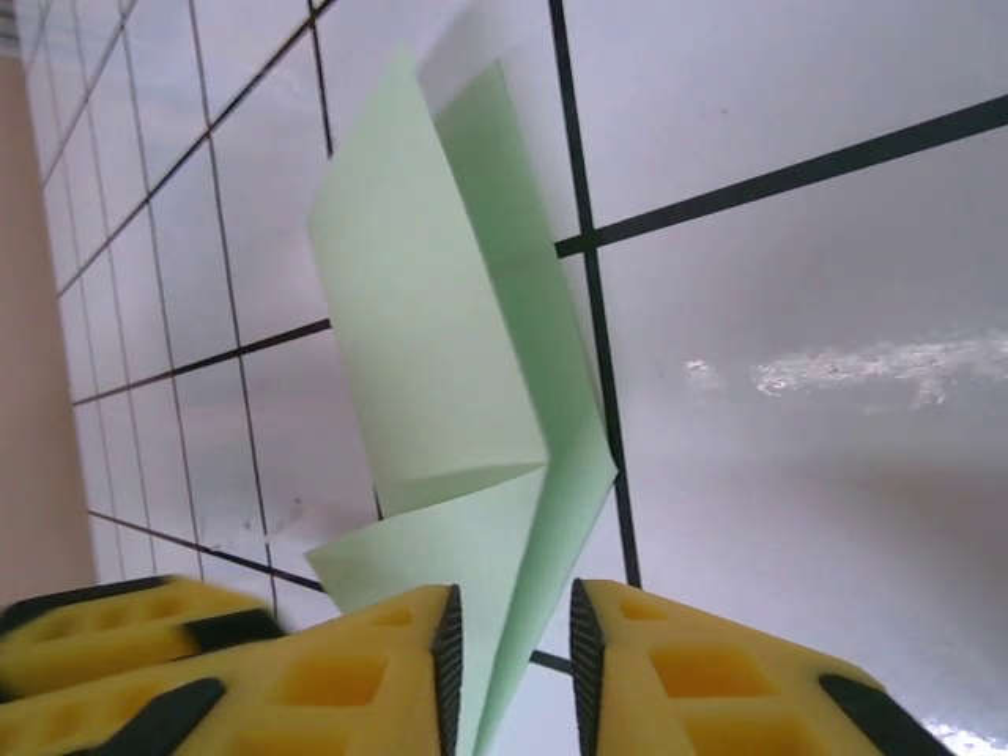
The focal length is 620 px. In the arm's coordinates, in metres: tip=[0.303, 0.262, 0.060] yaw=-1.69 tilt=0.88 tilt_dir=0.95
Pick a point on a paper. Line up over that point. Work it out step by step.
Paper: pixel (446, 287)
Where the gripper would land: (688, 538)
Error right in the image ≈ -0.066 m
Error up in the image ≈ 0.055 m
Image right, in the arm's axes = (cos(yaw), sin(yaw)) = (cos(-1.69), sin(-1.69)) = (-0.119, -0.993)
Image up, in the arm's axes = (-sin(yaw), cos(yaw)) = (0.993, -0.119)
Move = error right × image right + error up × image up = -0.066 × (-0.119, -0.993) + 0.055 × (0.993, -0.119) = (0.062, 0.059) m
Target = tip + move = (0.303, 0.262) + (0.062, 0.059) = (0.365, 0.321) m
Distance to move = √(0.062² + 0.059²) = 0.086 m
Lined up before the move (within 0.02 m)? 0.086 ≥ 0.02, so no
